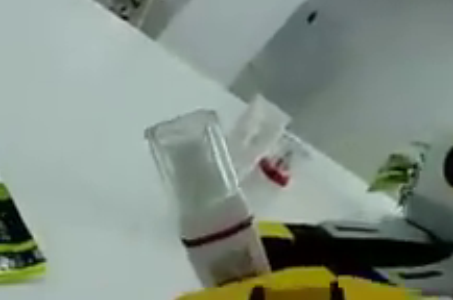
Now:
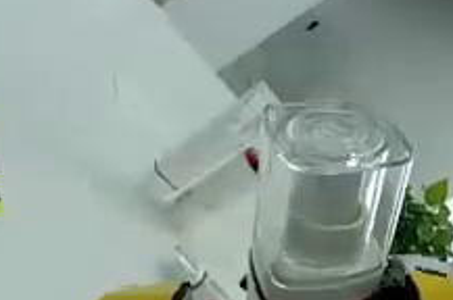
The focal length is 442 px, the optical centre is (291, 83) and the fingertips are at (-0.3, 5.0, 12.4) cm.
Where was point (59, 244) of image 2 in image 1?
[107, 286]
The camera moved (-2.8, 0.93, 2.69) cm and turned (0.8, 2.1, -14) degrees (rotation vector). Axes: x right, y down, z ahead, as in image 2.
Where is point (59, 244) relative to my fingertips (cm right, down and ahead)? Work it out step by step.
In image 1: (107, 286)
Lens distortion: too large to triangulate
Depth by eye ≈ 28.7 cm
Right of the camera ≈ -17.7 cm
Down from the camera ≈ 12.3 cm
Offset = (right, down, depth) − fingertips = (-17.7, 12.3, 28.7) − (-0.3, 5.0, 12.4) = (-17.4, 7.3, 16.3) cm
Between the fingers? no
